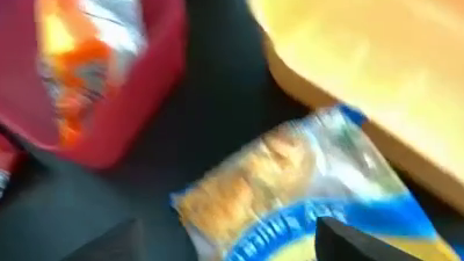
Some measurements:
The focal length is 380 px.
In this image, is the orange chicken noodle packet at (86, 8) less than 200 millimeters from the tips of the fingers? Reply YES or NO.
YES
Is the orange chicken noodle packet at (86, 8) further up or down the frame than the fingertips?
up
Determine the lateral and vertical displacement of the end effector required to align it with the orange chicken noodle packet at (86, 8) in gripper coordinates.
65 millimeters to the left and 66 millimeters up
